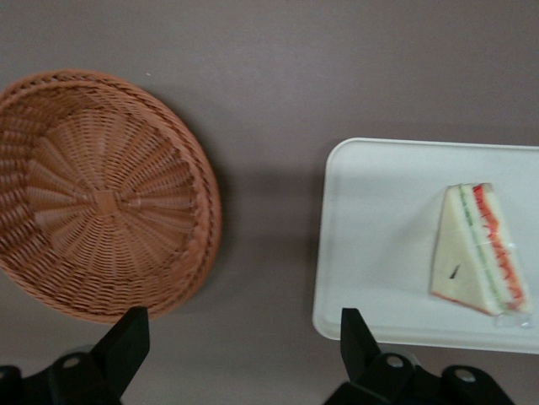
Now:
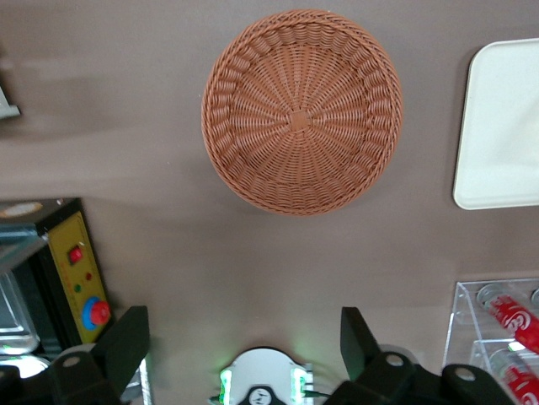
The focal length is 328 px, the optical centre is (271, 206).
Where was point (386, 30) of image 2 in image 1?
[219, 106]
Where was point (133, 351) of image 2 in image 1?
on the gripper
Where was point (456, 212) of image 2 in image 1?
[321, 338]
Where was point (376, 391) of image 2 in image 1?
on the gripper
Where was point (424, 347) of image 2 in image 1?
out of view
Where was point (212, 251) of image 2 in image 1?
[15, 343]
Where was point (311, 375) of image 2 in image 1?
out of view
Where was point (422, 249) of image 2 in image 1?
[279, 377]
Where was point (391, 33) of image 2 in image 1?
[226, 109]
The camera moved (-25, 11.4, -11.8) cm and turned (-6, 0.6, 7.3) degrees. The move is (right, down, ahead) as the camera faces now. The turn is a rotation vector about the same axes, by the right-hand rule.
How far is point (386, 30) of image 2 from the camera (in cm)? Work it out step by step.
Same point in image 1: (219, 106)
Lens distortion: small
Without the rotation = (219, 106) rotated by (6, -0.6, -7.3) degrees = (198, 75)
Shift in x = 198 - 386 = -188 px
Pixels from centre = 198 - 271 = -73 px
Depth = (focal length * move right - pixels from centre * move ahead) / shift = (328 * (-25) - (-73) * (-11.8)) / (-188) = (-8200 - 861.4) / (-188) = -9061.4 / (-188) = 48.2 cm
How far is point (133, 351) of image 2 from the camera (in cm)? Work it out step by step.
Same point in image 1: it moves with the camera, so can't triangulate
Estimated depth ~ 13.3 cm
